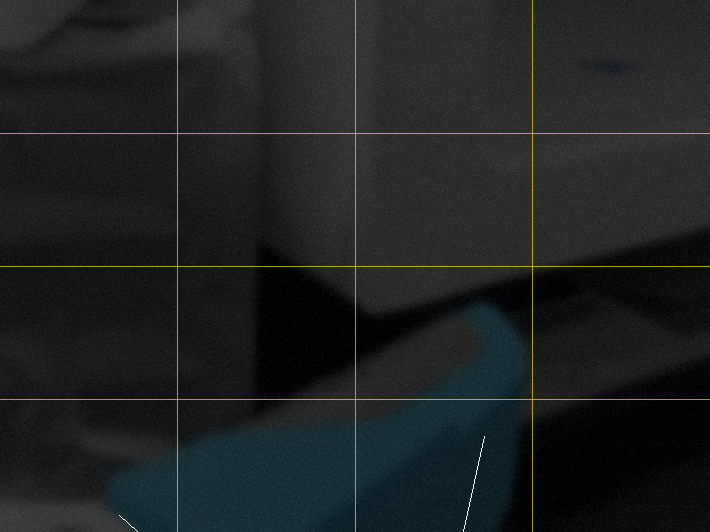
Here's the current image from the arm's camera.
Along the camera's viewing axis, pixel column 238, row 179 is 202 mm out.
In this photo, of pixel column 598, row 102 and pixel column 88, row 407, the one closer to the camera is pixel column 88, row 407.
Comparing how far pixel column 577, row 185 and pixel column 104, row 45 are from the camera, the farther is pixel column 577, row 185.
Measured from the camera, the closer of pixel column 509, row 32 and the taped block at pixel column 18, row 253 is the taped block at pixel column 18, row 253.
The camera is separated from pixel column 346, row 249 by 229 mm.
